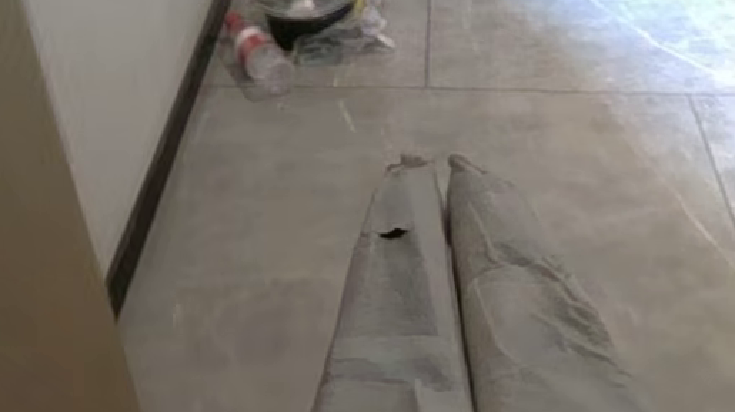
- the spot at pixel (99,94) camera range: 1.1 meters
- farther one between the spot at pixel (324,196) and the spot at pixel (605,79): The spot at pixel (605,79)
- range offset the spot at pixel (286,151) behind the spot at pixel (56,96): 0.4 meters
